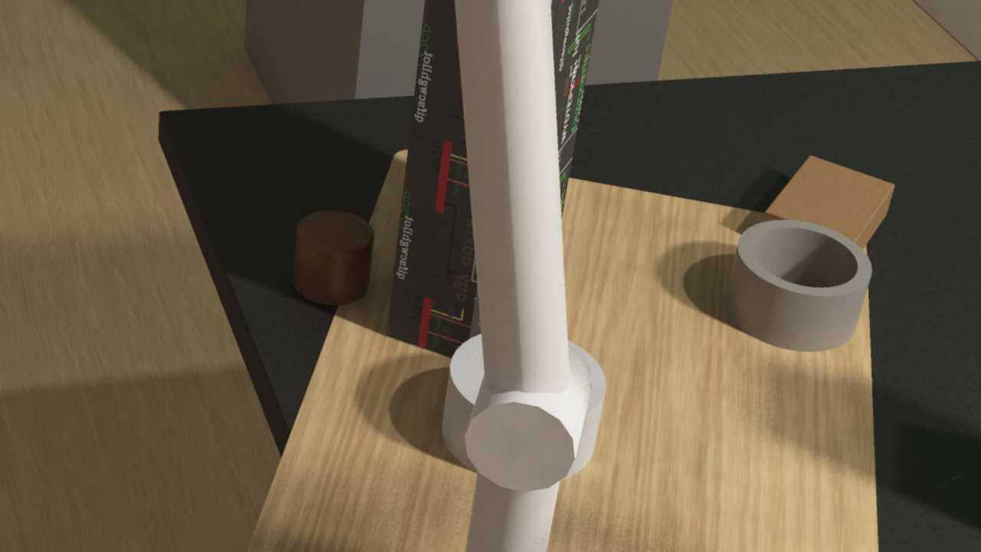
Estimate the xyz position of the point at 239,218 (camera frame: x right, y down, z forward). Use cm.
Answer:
(-18.3, -4.2, 140.6)

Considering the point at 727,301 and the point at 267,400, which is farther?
the point at 727,301

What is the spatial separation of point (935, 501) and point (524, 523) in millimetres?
379

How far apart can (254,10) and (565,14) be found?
172.1 cm

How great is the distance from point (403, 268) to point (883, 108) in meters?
0.581

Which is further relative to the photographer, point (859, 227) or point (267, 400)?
point (859, 227)

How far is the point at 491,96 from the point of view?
83.8cm

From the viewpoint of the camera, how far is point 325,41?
100.63 inches

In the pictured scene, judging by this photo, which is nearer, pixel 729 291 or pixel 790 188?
pixel 729 291

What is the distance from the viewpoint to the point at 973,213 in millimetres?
1543

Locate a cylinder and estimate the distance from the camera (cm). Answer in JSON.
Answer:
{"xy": [333, 257], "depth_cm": 130.6}

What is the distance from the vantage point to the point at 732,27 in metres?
3.279

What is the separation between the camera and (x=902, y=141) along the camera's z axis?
1.628 m

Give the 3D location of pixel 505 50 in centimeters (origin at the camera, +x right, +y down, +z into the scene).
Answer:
(0.6, -9.6, 82.5)

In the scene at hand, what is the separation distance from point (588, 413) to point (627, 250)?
27.2cm

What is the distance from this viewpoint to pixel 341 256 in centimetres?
130.6

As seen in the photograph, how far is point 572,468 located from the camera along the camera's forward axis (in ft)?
3.958

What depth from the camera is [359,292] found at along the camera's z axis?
1.333m
